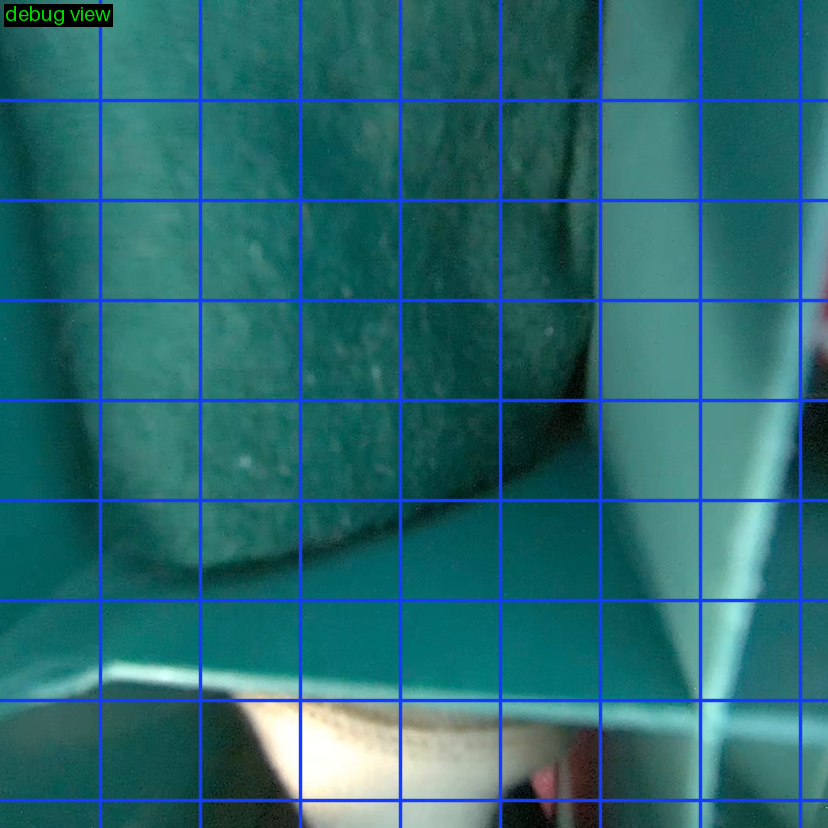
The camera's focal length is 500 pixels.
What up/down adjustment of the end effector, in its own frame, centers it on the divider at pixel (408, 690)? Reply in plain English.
In the wrist camera image, the vertical offset of the divider at pixel (408, 690) from the gripper's pointing line is 5.6 cm up.
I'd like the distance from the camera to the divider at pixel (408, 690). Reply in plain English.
The divider at pixel (408, 690) lies at roughly 3.6 cm from the camera.
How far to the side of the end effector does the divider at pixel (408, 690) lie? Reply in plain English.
With respect to the gripper tips, the lateral displacement of the divider at pixel (408, 690) is 0.2 cm to the right.
